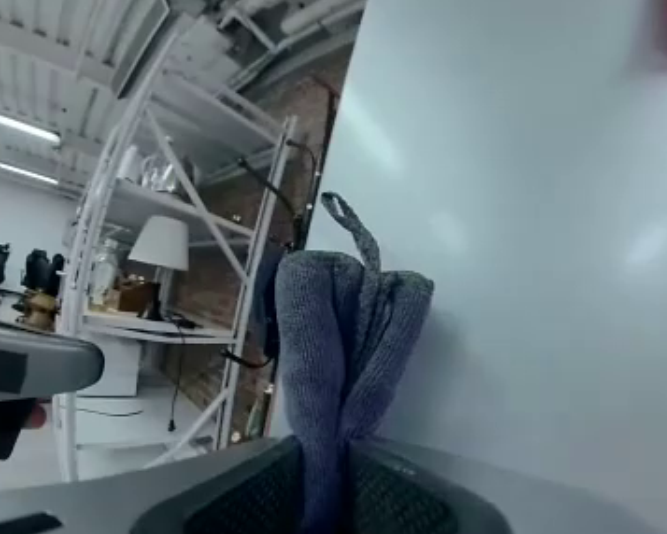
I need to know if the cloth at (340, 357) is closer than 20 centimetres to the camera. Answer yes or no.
yes
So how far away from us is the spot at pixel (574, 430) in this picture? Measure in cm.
Approximately 7.1 centimetres.
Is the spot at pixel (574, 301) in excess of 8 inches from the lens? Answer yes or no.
no
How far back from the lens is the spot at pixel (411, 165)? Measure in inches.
That's 5.5 inches.
